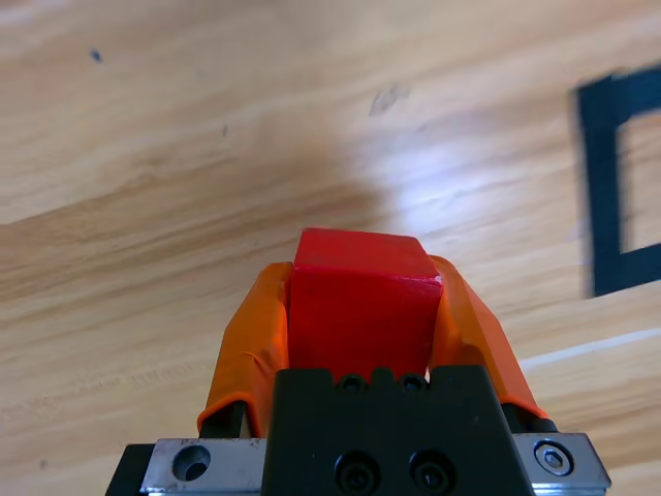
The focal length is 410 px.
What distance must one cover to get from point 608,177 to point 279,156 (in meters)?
0.149

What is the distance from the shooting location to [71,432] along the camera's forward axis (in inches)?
8.88

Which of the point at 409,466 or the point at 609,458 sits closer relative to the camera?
the point at 409,466

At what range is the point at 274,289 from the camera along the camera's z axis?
4.62 inches

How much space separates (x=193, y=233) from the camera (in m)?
0.189

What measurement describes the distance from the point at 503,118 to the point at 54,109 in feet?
0.629

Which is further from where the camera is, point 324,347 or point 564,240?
point 564,240

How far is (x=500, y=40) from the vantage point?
0.164 metres

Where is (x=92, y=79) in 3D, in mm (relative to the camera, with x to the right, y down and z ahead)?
(-98, -72, 167)

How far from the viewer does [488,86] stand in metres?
0.170

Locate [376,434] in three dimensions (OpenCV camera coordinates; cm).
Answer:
(0.7, 2.9, 6.4)

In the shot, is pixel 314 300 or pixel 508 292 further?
pixel 508 292

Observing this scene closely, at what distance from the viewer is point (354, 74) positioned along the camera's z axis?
0.551 ft

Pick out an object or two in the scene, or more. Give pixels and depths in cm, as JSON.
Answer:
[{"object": "red cube", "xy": [358, 302], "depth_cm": 11.1}, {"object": "tape rectangle", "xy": [609, 186], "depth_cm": 18.4}]

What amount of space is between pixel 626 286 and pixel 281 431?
0.207 metres

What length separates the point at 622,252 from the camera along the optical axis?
195 mm

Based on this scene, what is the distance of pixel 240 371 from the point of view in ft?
0.303

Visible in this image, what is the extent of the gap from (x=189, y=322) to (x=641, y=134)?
0.227 metres
